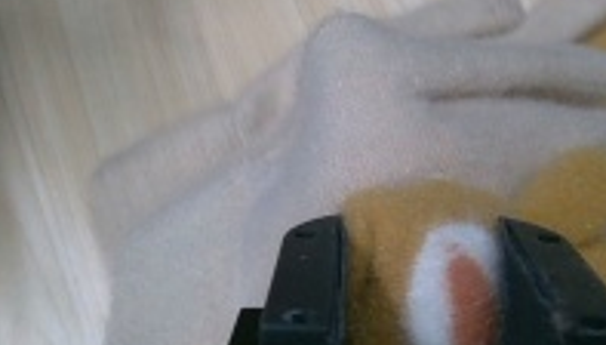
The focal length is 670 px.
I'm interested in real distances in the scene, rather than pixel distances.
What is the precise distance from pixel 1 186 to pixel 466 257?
0.626 ft

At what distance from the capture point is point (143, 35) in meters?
0.248

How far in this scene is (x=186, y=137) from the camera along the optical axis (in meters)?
0.223

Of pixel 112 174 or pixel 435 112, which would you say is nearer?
pixel 435 112

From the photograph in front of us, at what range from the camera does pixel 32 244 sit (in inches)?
8.67

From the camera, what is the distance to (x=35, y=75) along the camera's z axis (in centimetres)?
24.5

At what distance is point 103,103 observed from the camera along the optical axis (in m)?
0.238

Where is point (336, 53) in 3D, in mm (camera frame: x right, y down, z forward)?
(6, -21, 119)

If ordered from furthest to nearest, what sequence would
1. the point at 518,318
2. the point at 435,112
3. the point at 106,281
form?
the point at 106,281 → the point at 435,112 → the point at 518,318

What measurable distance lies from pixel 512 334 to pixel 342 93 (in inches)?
2.00

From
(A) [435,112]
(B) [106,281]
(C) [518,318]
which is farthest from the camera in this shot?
(B) [106,281]

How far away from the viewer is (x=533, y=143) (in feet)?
0.391

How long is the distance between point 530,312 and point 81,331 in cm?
16.7

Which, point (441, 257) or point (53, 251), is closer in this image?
point (441, 257)

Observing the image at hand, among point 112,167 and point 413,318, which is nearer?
point 413,318

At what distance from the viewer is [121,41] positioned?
248 mm

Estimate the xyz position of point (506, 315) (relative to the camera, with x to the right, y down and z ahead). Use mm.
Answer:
(25, 18, 80)

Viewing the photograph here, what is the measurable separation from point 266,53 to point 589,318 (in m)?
0.188

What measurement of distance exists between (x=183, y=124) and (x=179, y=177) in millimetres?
24

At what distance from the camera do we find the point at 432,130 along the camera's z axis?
0.356 feet

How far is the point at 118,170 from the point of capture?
22.5 centimetres

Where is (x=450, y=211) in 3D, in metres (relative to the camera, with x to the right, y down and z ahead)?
(0.019, 0.005, 0.086)

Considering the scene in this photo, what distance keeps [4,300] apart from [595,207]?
0.180 meters
